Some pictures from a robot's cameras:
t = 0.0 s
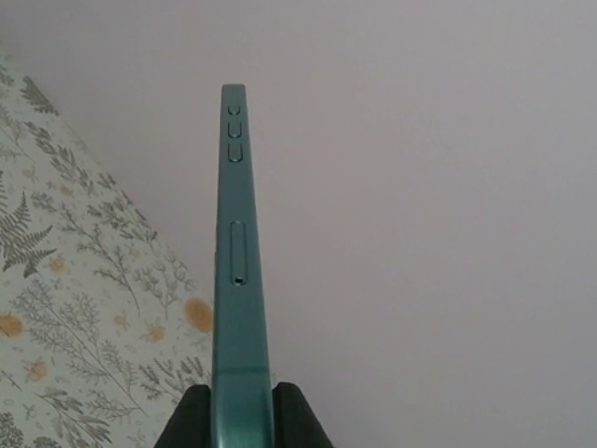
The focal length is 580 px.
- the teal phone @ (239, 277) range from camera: 9.8 centimeters
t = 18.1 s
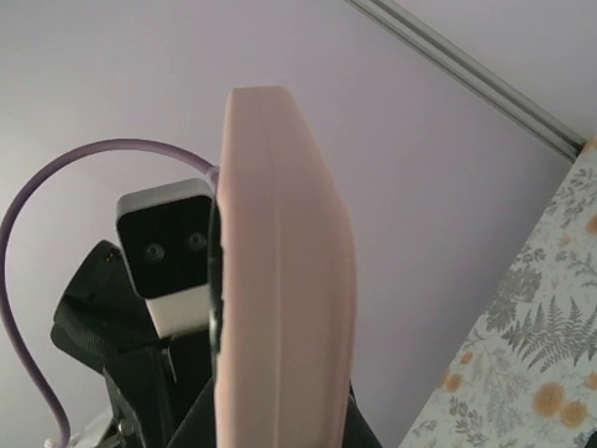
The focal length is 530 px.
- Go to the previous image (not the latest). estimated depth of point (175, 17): 54.4 centimeters
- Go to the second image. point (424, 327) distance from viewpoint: 84.2 centimeters
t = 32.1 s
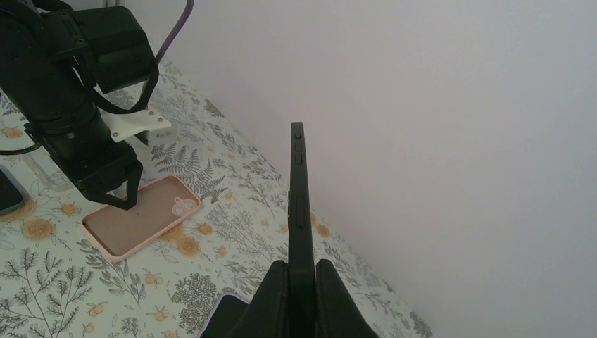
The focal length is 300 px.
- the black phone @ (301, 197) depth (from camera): 11.7 centimeters
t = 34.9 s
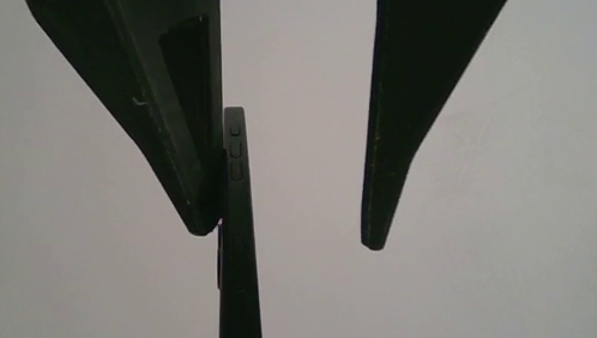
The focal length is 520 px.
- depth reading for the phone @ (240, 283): 10.1 centimeters
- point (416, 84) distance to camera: 10.3 centimeters
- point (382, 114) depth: 10.9 centimeters
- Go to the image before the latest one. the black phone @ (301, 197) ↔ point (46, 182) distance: 42.6 centimeters
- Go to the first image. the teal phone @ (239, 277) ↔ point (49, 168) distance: 54.8 centimeters
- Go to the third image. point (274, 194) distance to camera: 59.0 centimeters
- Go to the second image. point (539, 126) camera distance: 84.2 centimeters
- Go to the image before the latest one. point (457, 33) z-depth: 38.7 centimeters
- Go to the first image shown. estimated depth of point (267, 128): 54.8 centimeters
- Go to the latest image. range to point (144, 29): 11.0 centimeters
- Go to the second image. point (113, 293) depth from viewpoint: 29.1 centimeters
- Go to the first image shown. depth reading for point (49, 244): 52.4 centimeters
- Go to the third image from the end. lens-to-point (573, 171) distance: 79.9 centimeters
